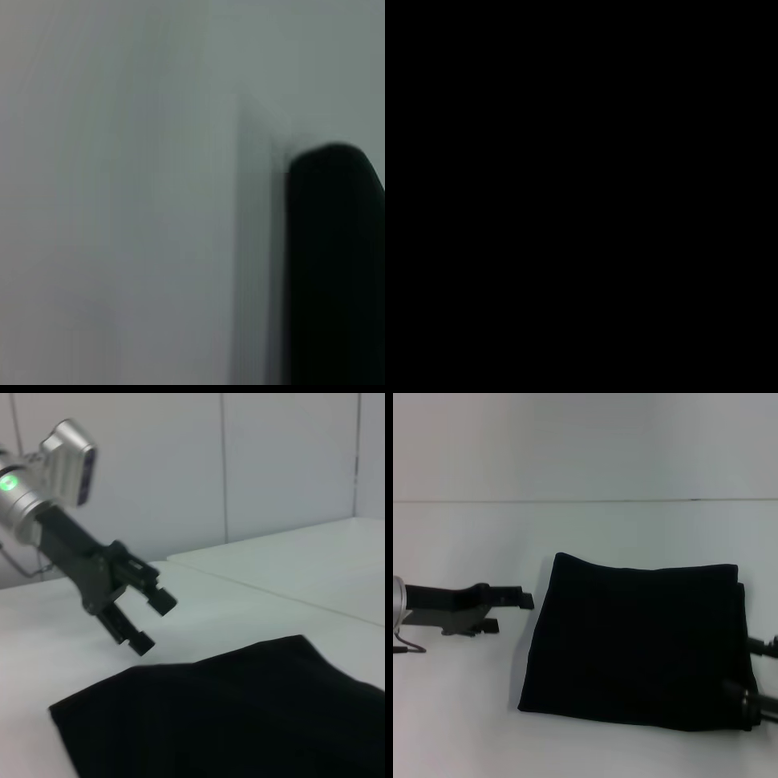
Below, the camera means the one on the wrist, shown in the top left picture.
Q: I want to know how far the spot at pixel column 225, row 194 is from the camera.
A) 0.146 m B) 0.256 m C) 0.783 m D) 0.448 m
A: B
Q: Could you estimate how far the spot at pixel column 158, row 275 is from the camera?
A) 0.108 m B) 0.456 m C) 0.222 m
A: C
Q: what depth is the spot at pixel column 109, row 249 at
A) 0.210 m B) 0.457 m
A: A
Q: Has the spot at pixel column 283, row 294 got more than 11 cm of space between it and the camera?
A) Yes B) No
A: A
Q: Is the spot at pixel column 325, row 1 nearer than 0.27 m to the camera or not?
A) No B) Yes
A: A
